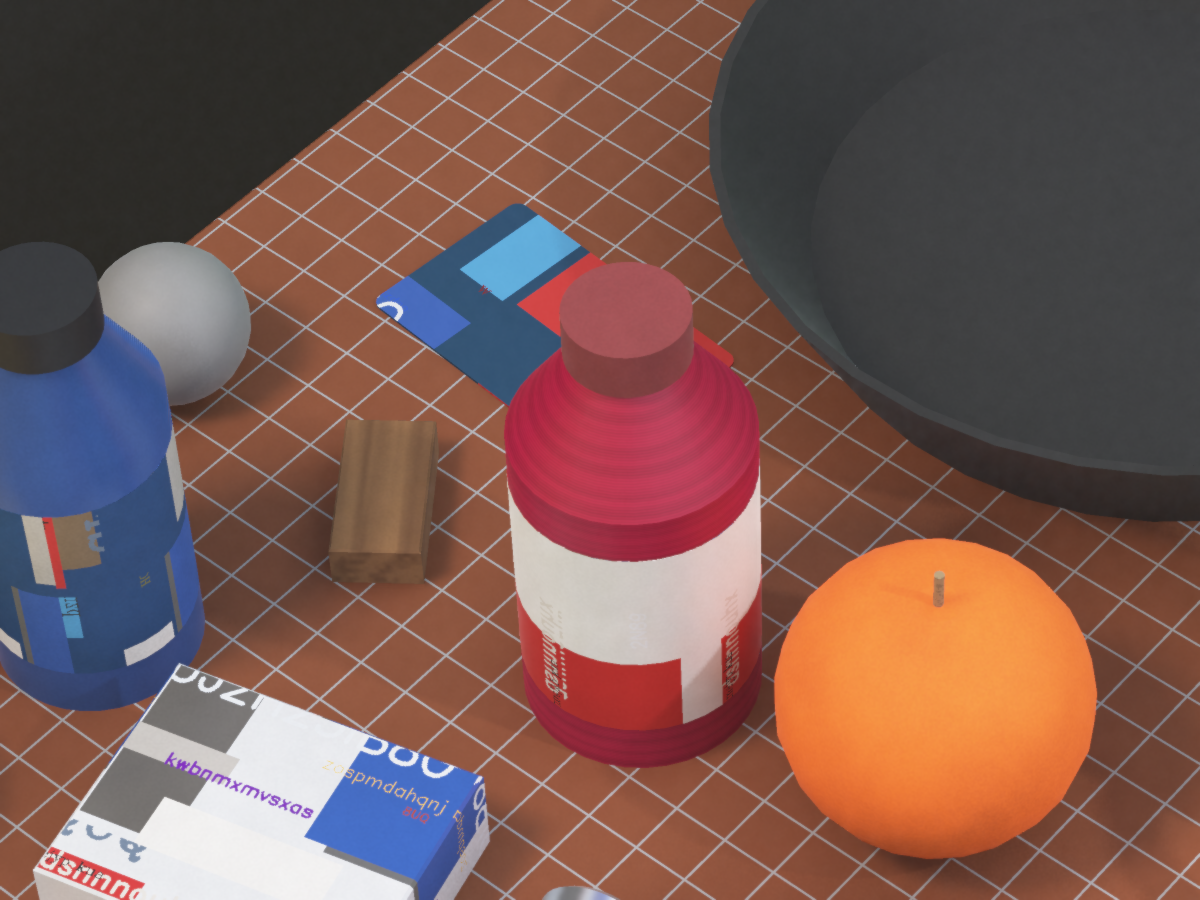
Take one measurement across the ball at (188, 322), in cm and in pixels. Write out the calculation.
True span ≈ 4.1 cm
Opposite edges: (137, 248), (228, 378)
Span in pixels = √((228 − 137)² + (378 − 248)²) = 159 px
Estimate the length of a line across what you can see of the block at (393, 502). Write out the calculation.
True span ≈ 2.5 cm
Opposite edges: (336, 496), (432, 506)
Span in pixels = √((432 − 336)² + (506 − 496)²) = 97 px
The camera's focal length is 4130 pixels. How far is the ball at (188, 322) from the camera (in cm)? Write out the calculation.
Distance = focal length × true span / span in pixels = 4130 × 4.1 / 159 = 106.5 cm
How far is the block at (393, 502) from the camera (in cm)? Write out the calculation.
Distance = focal length × true span / span in pixels = 4130 × 2.5 / 97 = 106.4 cm
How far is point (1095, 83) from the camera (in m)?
1.15
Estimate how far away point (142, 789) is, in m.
0.97
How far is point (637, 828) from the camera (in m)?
0.99
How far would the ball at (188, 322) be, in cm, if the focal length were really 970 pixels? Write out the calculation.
Distance = focal length × true span / span in pixels = 970 × 4.1 / 159 = 25.0 cm
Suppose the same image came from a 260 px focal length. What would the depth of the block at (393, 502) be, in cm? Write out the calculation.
Distance = focal length × true span / span in pixels = 260 × 2.5 / 97 = 6.7 cm
